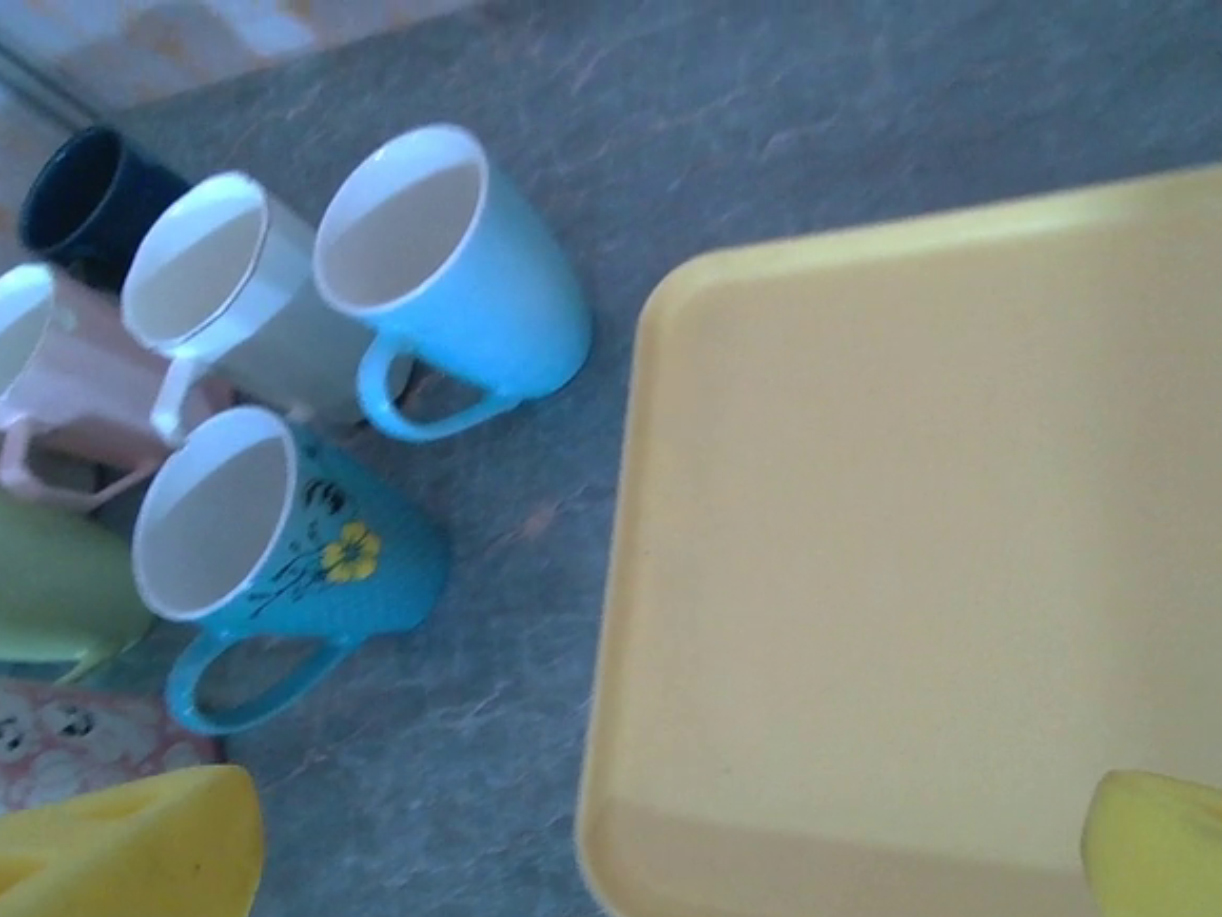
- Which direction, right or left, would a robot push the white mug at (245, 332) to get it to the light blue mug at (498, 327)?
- right
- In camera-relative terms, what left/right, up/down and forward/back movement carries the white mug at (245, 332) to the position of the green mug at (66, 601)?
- 12.3 cm left, 12.0 cm down and 6.4 cm forward
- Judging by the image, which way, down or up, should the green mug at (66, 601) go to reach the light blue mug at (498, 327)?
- up
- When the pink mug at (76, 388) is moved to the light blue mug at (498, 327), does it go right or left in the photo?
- right
